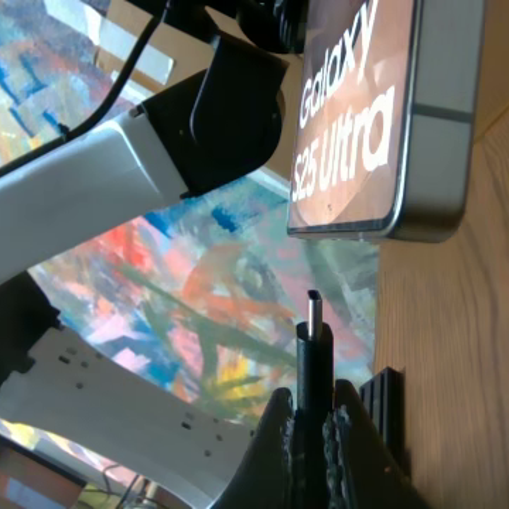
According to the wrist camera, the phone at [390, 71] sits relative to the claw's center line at 6.8 cm up.
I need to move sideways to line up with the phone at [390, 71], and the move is 1.1 cm right.
